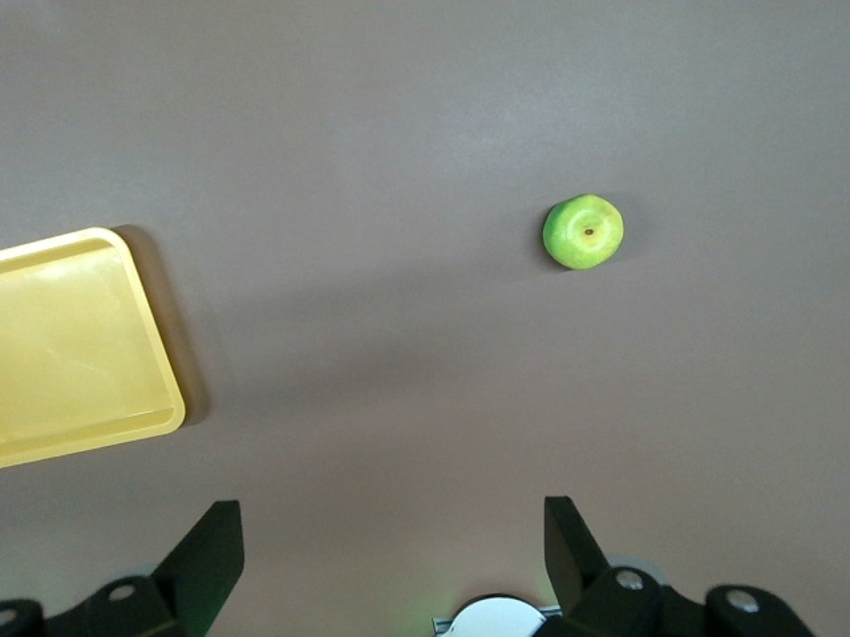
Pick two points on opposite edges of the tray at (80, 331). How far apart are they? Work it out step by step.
True size ≈ 26.5 cm
Edges: (52, 239), (95, 447)
Size in the image = √((95 - 52)² + (447 - 239)²) = 212 px
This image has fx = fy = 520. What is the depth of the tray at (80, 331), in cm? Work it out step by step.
Distance = focal length × true size / size in the image = 520 × 26.5 / 212 = 65.0 cm
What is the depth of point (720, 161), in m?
0.562
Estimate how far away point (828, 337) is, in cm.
60.3
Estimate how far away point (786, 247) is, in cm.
58.0
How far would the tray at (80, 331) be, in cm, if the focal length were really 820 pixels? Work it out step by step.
Distance = focal length × true size / size in the image = 820 × 26.5 / 212 = 102.5 cm
